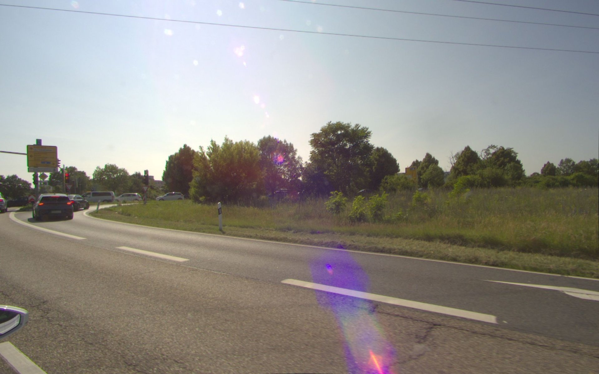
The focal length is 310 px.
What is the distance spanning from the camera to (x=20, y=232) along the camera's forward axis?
11955 millimetres

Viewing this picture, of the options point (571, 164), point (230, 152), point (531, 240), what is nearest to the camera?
point (531, 240)

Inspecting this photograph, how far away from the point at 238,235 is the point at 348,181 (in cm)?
3098

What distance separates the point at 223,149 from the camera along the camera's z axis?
1235 inches

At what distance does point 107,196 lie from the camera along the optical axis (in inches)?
1712

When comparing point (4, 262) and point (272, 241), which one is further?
point (272, 241)

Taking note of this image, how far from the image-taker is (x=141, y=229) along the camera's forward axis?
1307 cm

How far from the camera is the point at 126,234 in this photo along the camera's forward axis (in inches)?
441

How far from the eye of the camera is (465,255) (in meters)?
7.39

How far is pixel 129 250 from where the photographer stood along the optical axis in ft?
27.1

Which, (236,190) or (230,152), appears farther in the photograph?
(230,152)

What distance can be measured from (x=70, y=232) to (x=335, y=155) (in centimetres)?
3005

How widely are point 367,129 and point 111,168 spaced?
212 feet

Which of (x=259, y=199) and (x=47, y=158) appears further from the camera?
(x=47, y=158)

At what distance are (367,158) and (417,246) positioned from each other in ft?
95.0

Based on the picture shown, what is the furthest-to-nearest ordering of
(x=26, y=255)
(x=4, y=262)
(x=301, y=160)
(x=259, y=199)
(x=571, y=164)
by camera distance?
(x=571, y=164), (x=301, y=160), (x=259, y=199), (x=26, y=255), (x=4, y=262)

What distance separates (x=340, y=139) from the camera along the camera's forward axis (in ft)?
122

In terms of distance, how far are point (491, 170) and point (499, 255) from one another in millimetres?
50507

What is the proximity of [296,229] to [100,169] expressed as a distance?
77763 millimetres

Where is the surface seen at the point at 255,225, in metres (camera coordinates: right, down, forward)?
(-2.02, 1.42, 13.84)

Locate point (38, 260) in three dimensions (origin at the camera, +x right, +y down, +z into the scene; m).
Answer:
(-5.89, 1.46, 6.90)

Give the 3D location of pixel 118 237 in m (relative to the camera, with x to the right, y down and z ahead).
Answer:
(-6.31, 1.49, 10.66)

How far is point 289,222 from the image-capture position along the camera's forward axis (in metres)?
13.4
